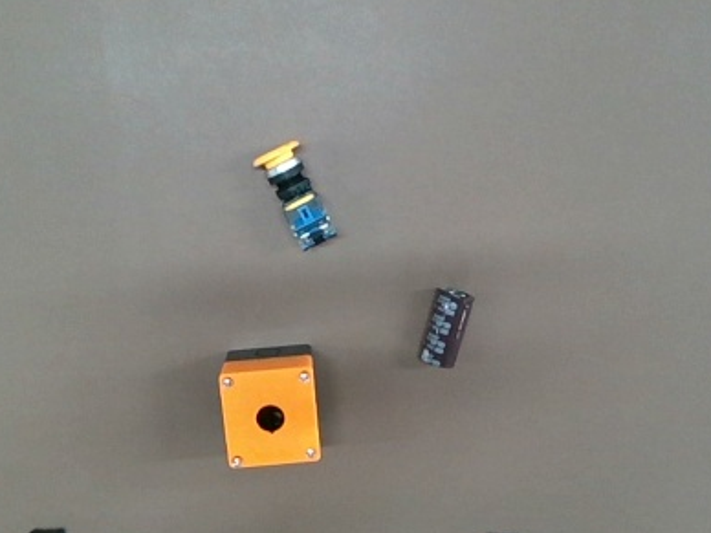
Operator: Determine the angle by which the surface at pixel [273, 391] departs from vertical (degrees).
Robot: 88
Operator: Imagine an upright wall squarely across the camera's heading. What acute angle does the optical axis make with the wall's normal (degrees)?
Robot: 79
